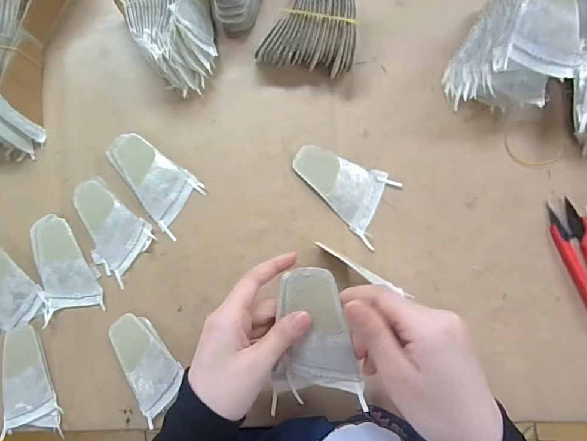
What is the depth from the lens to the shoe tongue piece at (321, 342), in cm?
33.2
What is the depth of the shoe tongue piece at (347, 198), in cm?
43.1
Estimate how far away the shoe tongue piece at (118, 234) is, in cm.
45.1
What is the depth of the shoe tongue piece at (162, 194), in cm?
45.1
